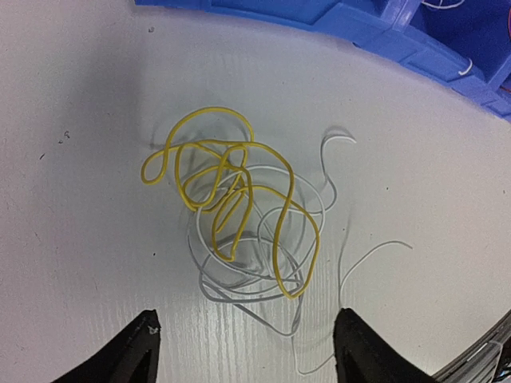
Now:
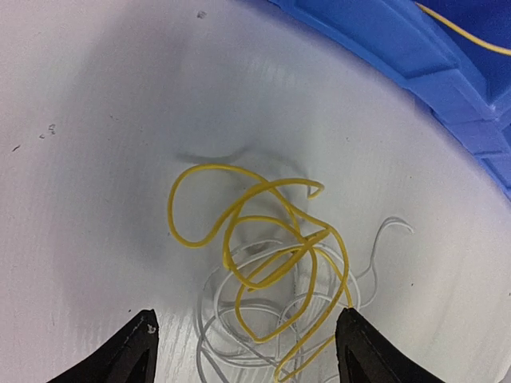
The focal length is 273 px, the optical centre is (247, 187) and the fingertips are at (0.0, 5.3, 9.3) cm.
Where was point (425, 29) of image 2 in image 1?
out of view
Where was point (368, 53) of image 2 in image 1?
[276, 18]
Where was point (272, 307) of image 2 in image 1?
[251, 235]
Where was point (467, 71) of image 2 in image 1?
[350, 0]
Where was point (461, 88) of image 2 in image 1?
[352, 15]
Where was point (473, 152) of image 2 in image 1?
[398, 60]
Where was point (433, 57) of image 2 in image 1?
[321, 1]
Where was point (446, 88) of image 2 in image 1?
[342, 19]
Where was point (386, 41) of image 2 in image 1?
[280, 4]
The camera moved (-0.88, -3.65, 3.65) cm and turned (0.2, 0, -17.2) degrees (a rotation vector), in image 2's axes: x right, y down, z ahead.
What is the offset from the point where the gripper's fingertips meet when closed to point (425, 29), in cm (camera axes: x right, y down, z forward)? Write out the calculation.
Same point in image 1: out of view, so can't triangulate
Depth: about 7.6 cm
Right of the camera: about 6.7 cm
Down from the camera: about -6.0 cm
Offset = (right, down, depth) - fingertips = (6.7, -6.0, 7.6) - (0.0, 5.3, 9.3) = (6.7, -11.3, -1.7) cm
Would closing now pinch that exact spot? no
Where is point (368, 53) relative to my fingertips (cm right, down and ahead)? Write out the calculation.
Same point in image 1: (276, 18)
Lens distortion: too large to triangulate
Depth: about 10.4 cm
Right of the camera: about 5.4 cm
Down from the camera: about -6.0 cm
Offset = (right, down, depth) - fingertips = (5.4, -6.0, 10.4) - (0.0, 5.3, 9.3) = (5.4, -11.3, 1.1) cm
Would closing now pinch that exact spot? no
